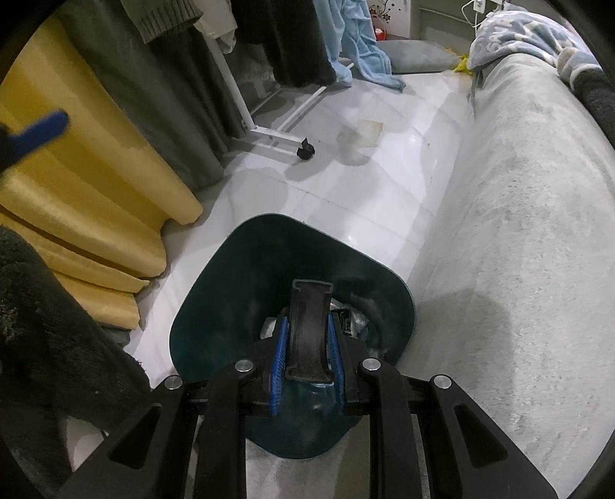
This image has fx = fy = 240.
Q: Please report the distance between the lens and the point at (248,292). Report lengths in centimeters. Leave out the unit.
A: 34.4
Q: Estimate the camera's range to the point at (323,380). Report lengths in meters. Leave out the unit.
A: 0.102
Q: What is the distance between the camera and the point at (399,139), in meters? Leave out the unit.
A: 0.621
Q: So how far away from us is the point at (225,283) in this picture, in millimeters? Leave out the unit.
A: 285
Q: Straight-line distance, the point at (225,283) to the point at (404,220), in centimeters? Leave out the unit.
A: 43.9
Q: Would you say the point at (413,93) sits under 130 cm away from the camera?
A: yes
